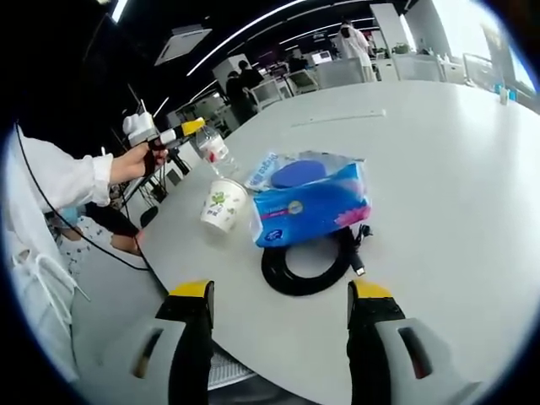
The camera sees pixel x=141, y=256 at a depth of 388 mm.
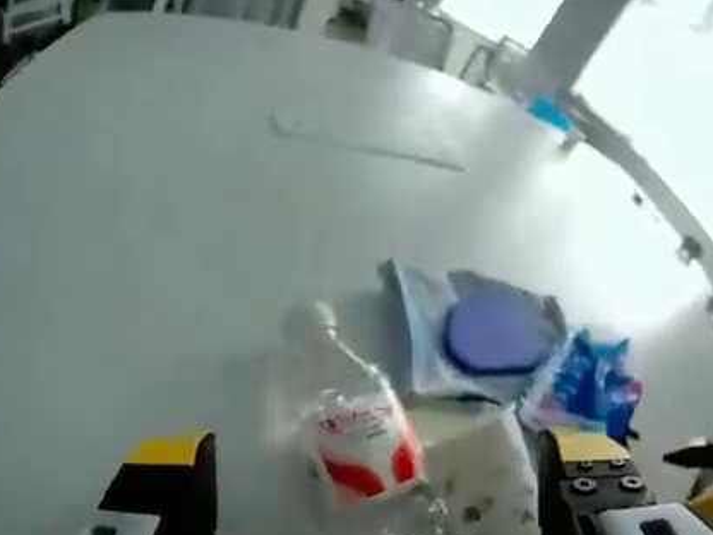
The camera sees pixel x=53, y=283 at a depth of 187 mm.
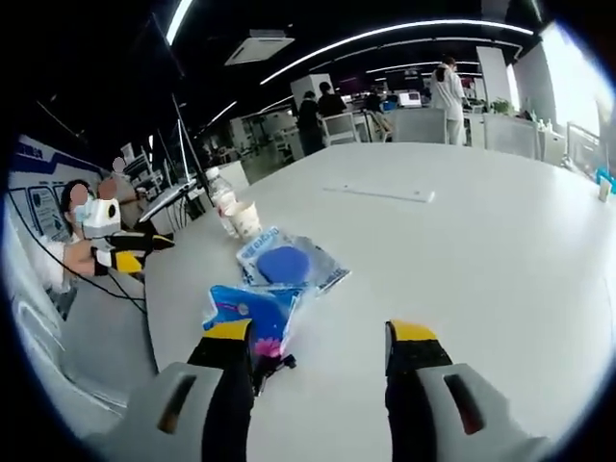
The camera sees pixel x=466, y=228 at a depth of 277 mm.
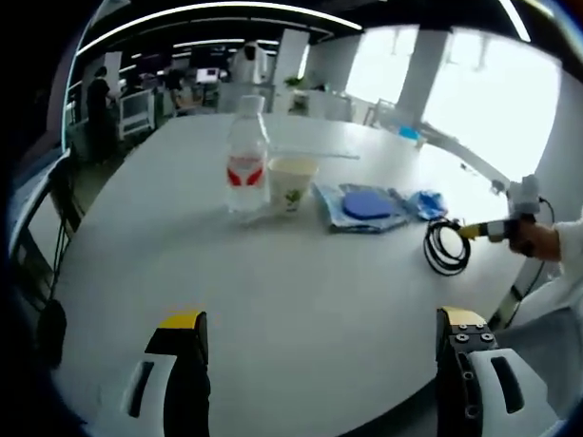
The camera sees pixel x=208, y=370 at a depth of 135 mm.
